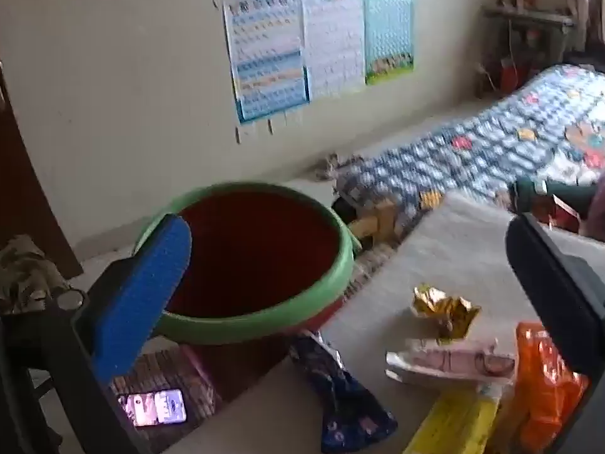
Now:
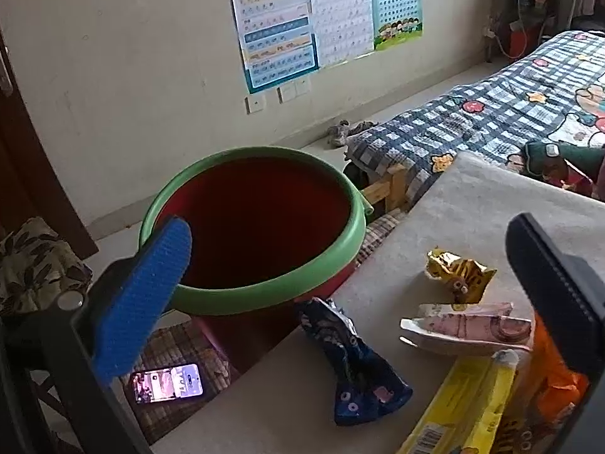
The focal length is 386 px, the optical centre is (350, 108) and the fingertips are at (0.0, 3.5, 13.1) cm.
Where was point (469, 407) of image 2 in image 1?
[453, 438]
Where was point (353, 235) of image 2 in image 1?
[341, 269]
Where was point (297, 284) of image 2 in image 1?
[285, 316]
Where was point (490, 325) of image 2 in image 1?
[474, 361]
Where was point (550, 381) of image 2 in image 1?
[533, 414]
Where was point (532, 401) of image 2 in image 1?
[515, 432]
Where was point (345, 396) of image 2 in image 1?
[331, 426]
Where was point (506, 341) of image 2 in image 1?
[490, 376]
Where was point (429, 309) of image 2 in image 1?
[414, 344]
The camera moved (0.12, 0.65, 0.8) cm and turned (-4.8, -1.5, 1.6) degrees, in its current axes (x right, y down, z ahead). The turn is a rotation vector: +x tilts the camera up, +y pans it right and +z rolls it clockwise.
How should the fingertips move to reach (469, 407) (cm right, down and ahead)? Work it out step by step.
Match in image 1: (453, 438)
Lens distortion: too large to triangulate
Estimated depth ≈ 19.9 cm
Right of the camera ≈ 8.3 cm
Down from the camera ≈ 20.8 cm
From the fingertips = (right, down, depth) − fingertips = (8.3, 20.8, 19.9) − (0.0, 3.5, 13.1) = (8.3, 17.3, 6.8) cm
Between the fingers? no
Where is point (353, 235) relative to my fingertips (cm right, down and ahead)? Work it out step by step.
Match in image 1: (341, 269)
Lens distortion: small
Without the rotation = (341, 269) rotated by (4.8, 1.5, -1.6) degrees = (355, 232)
Shift in y = 232 − 235 = -3 px, too small to triangulate
Estimated depth ≈ 33.1 cm
Right of the camera ≈ 0.2 cm
Down from the camera ≈ 11.3 cm
From the fingertips = (right, down, depth) − fingertips = (0.2, 11.3, 33.1) − (0.0, 3.5, 13.1) = (0.2, 7.8, 20.0) cm
Between the fingers? no
